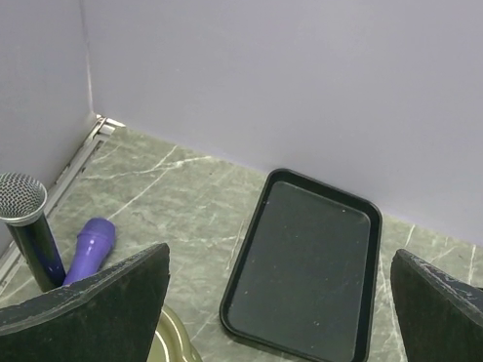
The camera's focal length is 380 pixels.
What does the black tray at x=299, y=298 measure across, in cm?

~24.5 centimeters

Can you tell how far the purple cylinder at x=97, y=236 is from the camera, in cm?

~54.3 centimeters

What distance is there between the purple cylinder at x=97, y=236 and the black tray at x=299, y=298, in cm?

~32.2 centimeters

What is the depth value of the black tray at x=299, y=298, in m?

~0.633 meters

